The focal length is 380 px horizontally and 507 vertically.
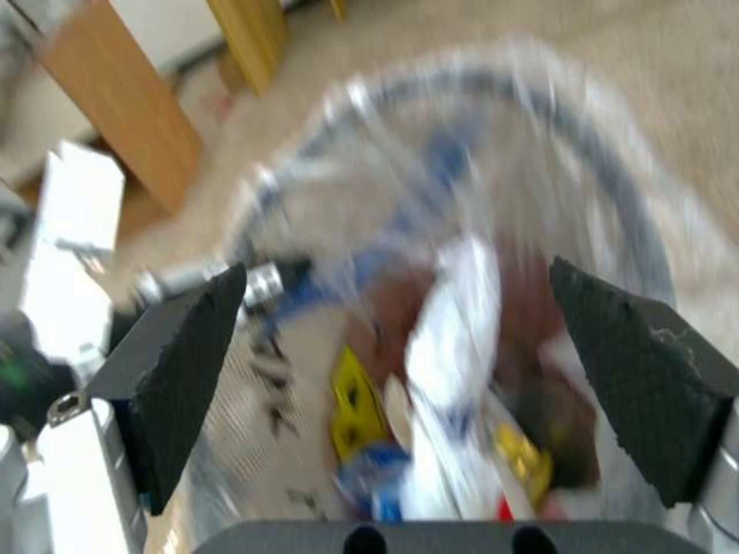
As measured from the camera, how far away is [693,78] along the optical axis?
675 mm

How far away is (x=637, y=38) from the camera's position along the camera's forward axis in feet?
2.580

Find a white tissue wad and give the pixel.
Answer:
[454,331]

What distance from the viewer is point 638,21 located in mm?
808

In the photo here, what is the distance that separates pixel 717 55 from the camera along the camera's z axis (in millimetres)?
678

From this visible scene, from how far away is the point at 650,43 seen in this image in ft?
2.501

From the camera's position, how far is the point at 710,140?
59.9 centimetres

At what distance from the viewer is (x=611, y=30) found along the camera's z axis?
2.727 feet

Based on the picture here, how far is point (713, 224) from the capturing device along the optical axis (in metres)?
0.534

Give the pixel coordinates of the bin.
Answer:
(493,72)
